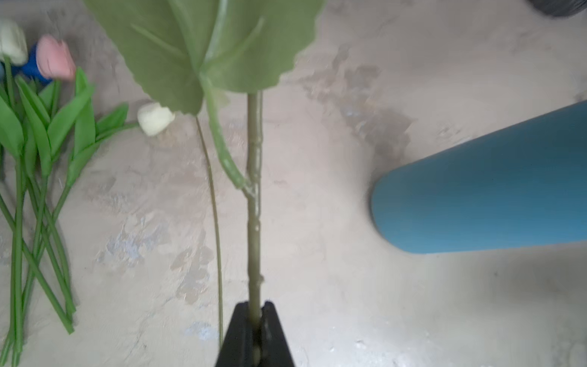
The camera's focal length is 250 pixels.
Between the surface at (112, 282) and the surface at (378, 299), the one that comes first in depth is the surface at (112, 282).
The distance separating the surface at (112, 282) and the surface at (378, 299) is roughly 11.9 inches.
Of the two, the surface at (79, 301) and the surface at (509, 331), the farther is the surface at (509, 331).
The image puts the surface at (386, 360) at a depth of 12.2 inches.
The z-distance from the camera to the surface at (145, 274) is 10.2 inches.
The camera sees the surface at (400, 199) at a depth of 11.4 inches.
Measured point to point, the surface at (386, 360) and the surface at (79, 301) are 13.3 inches apart.
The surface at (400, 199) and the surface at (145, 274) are 11.3 inches apart.
